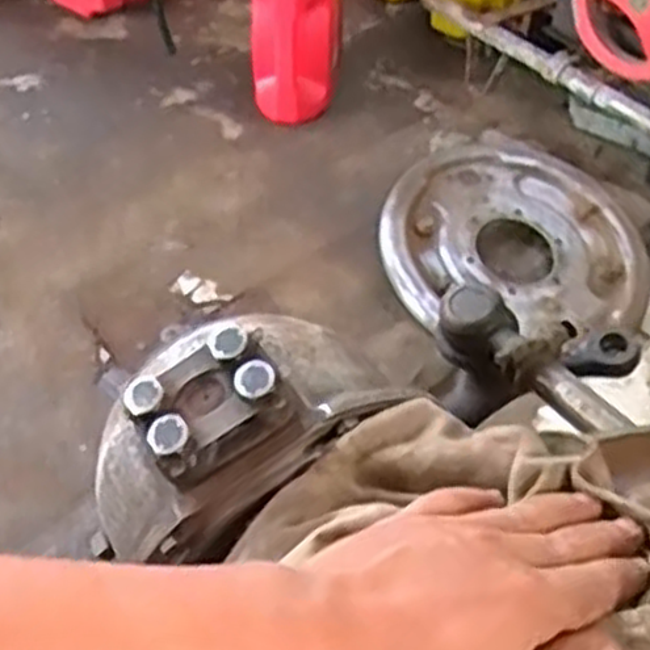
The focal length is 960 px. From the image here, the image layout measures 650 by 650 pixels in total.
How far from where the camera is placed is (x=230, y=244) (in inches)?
43.53

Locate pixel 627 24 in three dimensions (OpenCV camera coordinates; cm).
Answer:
(34.5, -34.4, 108.9)

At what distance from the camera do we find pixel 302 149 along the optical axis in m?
1.246

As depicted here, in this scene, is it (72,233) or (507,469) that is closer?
(507,469)

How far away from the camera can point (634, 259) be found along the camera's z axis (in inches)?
41.19

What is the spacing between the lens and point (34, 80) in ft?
4.417

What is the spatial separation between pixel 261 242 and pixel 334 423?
0.690 metres

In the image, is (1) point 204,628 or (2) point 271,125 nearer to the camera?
(1) point 204,628

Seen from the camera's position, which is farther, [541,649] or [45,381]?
[45,381]

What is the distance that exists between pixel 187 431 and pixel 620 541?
18.7 centimetres

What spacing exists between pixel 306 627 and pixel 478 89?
107.7cm

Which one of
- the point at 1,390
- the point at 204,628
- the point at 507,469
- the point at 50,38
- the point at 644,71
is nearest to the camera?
the point at 204,628

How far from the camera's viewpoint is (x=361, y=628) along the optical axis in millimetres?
324

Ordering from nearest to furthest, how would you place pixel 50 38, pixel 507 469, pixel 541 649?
pixel 541 649 < pixel 507 469 < pixel 50 38

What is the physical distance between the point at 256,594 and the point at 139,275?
2.569 ft

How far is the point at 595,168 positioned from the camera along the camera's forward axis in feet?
3.907

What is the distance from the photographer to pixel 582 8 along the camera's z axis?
43.50 inches

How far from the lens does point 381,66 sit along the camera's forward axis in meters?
1.371

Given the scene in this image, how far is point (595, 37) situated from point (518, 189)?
20.6 centimetres

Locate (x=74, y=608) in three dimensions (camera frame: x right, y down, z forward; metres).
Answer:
(-0.076, 0.086, 0.292)

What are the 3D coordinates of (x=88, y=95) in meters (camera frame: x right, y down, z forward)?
(-0.337, -0.327, 1.339)

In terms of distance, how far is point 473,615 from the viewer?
13.20 inches

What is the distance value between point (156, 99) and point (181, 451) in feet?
3.273
